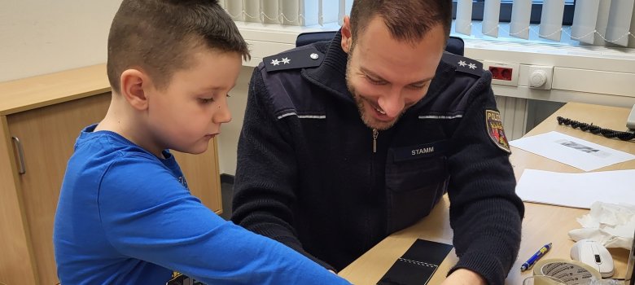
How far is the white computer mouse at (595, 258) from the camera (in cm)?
107.7
